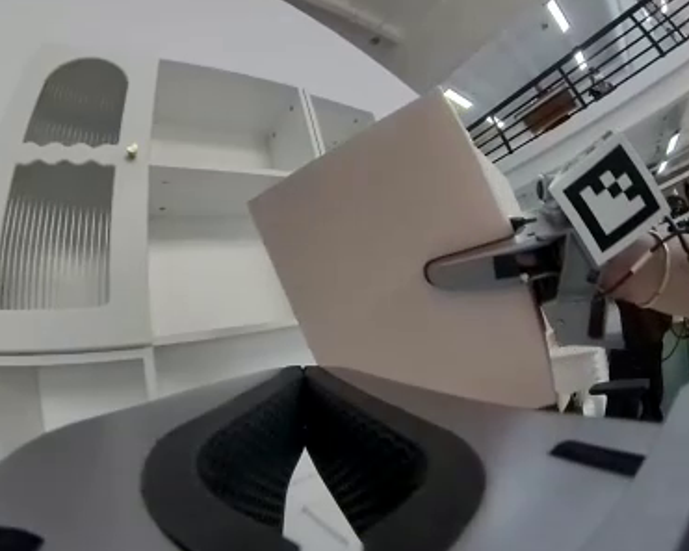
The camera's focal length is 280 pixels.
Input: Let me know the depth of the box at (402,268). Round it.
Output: It's 26 centimeters away.
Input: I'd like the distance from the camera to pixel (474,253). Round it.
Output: The depth is 22 centimeters.
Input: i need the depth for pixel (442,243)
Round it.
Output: Approximately 24 centimeters.
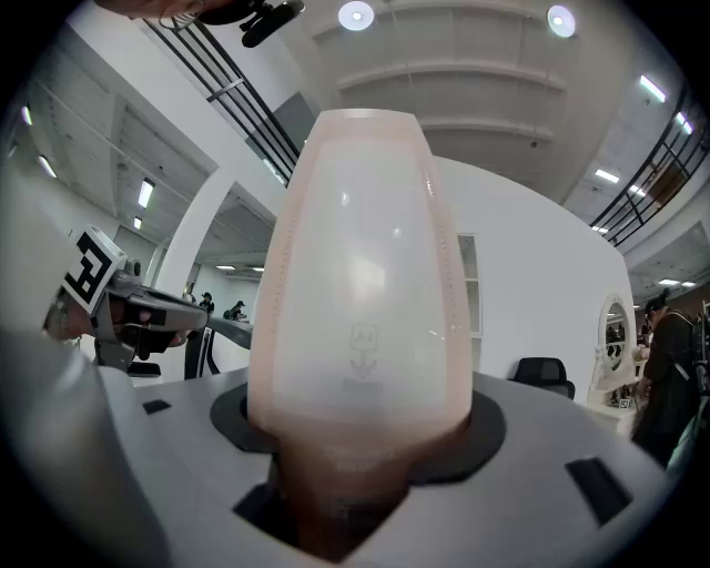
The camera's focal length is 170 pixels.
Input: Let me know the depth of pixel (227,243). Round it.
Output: It's 288 centimeters away.
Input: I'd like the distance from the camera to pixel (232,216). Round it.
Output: The depth is 199 centimeters.
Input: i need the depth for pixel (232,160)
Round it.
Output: Approximately 118 centimeters.
